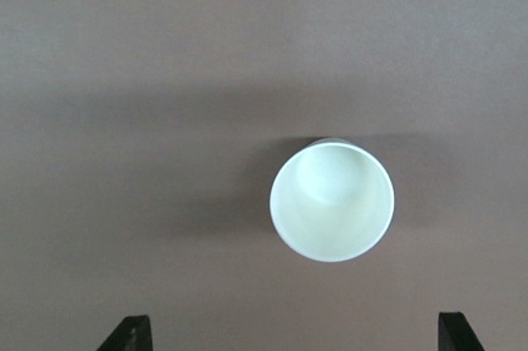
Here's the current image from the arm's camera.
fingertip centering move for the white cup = right by 18 millimetres; up by 0 millimetres
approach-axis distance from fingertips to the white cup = 214 millimetres
